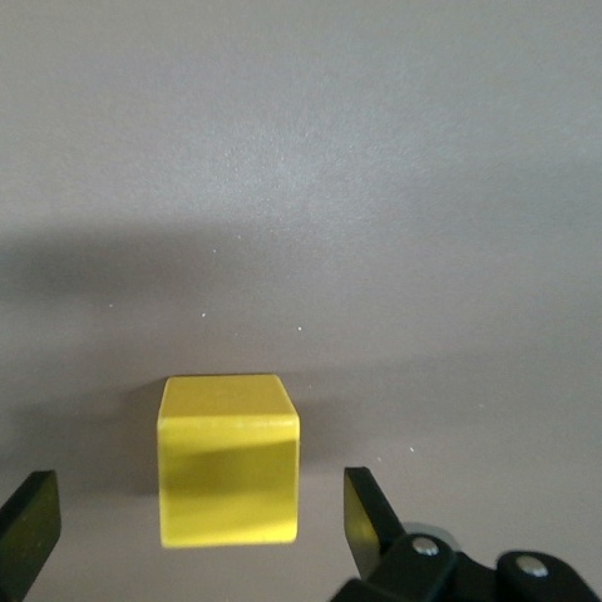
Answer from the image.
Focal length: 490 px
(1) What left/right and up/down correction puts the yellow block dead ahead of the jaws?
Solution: 1 cm to the right; 2 cm up
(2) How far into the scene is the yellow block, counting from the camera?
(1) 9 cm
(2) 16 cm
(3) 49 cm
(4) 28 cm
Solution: (2) 16 cm
